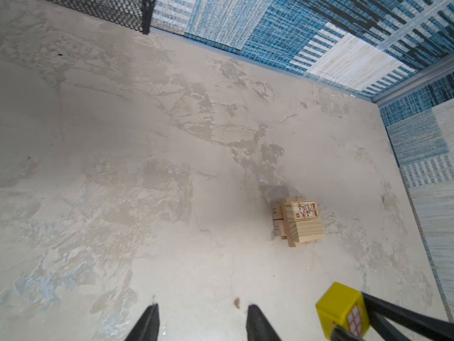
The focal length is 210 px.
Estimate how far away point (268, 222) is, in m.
0.352
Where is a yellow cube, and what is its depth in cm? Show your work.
Pixel: (340, 307)
Edges: (319, 317), (364, 305)
Size in the image = √((364 − 319)² + (317 − 305)²) = 47 px
Real size ≈ 3.3 cm
Depth = focal length × real size / size in the image = 210 × 3.3 / 47 = 14.7 cm
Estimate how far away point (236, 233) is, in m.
0.320
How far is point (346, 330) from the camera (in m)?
0.134
